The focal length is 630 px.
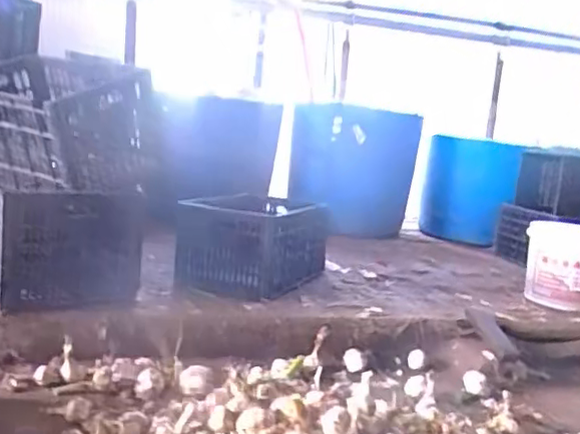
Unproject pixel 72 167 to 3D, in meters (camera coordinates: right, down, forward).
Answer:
(-0.480, -0.110, 1.413)

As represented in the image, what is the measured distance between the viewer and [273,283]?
1608 mm

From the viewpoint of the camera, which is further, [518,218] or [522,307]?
[518,218]

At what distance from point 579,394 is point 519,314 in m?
0.31

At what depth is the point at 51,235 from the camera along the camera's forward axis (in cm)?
148.4

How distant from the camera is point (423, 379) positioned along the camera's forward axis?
130.0cm

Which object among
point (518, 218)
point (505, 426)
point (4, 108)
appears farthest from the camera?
point (518, 218)

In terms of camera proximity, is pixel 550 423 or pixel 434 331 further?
pixel 434 331

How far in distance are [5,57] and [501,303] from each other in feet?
5.57

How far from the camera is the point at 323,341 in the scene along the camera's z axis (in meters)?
1.50

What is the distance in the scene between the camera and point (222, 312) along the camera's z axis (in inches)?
57.46

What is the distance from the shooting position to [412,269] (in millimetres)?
2192

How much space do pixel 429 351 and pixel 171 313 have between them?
2.129ft

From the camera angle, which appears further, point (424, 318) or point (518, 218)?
point (518, 218)

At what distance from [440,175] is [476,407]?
1573mm

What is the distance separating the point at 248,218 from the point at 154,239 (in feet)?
1.12

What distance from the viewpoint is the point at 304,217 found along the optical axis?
1.76 metres

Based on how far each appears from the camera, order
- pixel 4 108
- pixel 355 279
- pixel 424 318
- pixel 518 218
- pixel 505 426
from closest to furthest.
1. pixel 505 426
2. pixel 4 108
3. pixel 424 318
4. pixel 355 279
5. pixel 518 218

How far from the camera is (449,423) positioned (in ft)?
3.79

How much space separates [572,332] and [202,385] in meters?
1.09

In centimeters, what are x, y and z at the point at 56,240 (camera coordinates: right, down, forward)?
(-54.7, 5.5, 150.0)

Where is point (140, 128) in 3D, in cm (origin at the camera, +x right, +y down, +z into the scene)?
(-40.4, -24.0, 172.4)

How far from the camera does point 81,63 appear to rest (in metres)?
1.71
